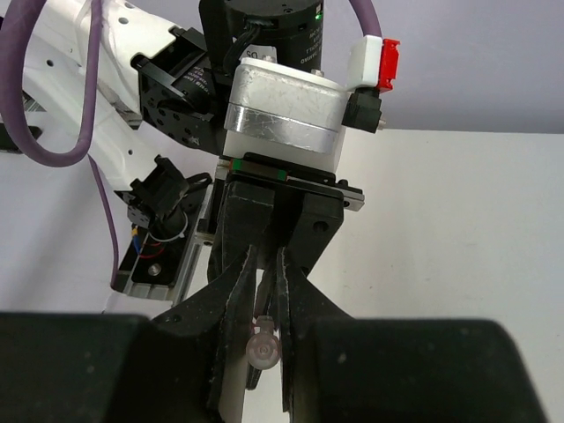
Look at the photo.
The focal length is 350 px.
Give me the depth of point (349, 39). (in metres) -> 0.597 m
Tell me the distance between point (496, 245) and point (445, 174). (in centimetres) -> 14.0 cm
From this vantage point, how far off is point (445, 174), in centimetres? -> 56.5 cm
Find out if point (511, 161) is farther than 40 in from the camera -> No
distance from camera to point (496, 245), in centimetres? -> 48.6 cm
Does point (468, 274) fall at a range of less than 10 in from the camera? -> No
